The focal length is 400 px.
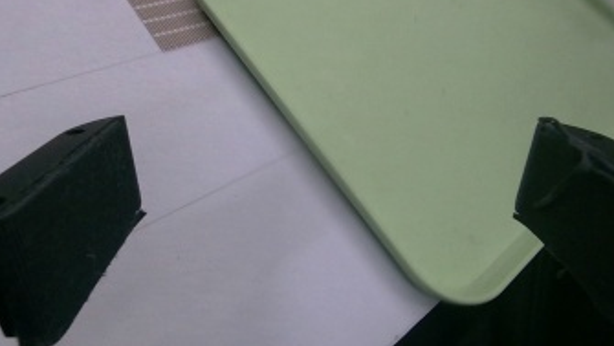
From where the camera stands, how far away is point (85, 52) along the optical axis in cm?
21.3

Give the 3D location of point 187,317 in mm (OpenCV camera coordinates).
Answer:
(-50, 60, 164)

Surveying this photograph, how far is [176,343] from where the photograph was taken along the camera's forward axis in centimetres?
15.8

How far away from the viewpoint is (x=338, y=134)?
231mm

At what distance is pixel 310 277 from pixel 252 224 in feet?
0.124

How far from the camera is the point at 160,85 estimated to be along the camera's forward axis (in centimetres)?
21.7

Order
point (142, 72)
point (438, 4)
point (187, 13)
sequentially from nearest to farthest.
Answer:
point (142, 72) → point (187, 13) → point (438, 4)

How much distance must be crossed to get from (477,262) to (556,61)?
0.219 metres

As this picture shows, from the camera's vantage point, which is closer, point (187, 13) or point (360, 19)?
point (187, 13)

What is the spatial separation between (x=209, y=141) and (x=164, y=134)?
0.023m

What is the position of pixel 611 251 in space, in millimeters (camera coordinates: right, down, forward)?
(50, 13, 66)

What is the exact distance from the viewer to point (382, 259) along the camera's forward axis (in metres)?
0.204

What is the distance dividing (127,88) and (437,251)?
18.6cm

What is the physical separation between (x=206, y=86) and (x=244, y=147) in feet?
0.147

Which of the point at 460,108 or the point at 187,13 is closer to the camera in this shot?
the point at 187,13

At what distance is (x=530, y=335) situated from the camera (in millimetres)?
208

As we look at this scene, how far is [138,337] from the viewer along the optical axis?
15.6cm

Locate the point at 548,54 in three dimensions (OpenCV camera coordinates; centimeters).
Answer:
(20.4, -10.1, 33.7)

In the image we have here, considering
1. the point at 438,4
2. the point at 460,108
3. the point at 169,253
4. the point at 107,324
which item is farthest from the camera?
the point at 438,4

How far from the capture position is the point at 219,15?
24.1cm

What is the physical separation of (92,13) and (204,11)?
6.5cm

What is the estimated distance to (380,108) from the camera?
0.824 ft

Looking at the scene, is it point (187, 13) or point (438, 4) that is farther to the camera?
point (438, 4)
